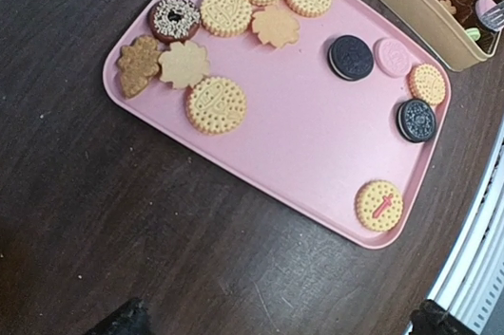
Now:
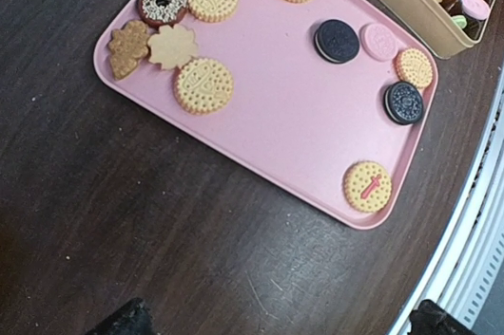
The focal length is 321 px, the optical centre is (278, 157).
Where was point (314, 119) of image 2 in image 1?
[327, 138]
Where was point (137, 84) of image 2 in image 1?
[148, 104]
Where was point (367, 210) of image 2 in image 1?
[378, 229]
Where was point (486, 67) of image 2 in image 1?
[498, 81]
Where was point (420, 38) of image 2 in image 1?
[434, 51]
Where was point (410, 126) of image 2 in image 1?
[422, 144]
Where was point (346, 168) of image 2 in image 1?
[358, 188]
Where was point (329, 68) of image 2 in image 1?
[343, 86]
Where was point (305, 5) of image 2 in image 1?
[319, 19]
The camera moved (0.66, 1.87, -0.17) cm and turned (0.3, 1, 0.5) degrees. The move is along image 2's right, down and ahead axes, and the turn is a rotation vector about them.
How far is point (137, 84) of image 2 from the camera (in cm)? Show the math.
Same point in image 1: (148, 104)
Lens distortion: too large to triangulate
Depth ≈ 24.6 cm
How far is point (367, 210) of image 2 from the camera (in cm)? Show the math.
Same point in image 1: (378, 229)
Lens distortion: too large to triangulate
Depth ≈ 28.6 cm
